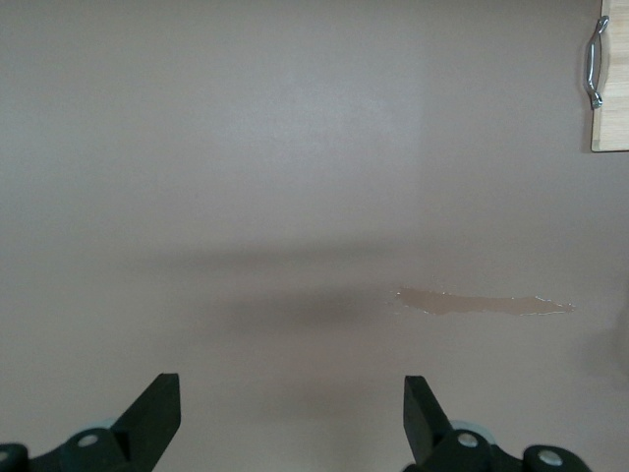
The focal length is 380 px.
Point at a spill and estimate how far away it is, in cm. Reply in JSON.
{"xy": [433, 302], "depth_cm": 58.0}
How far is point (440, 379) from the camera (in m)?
0.603
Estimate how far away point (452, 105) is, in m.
0.530
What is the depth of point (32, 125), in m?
0.515
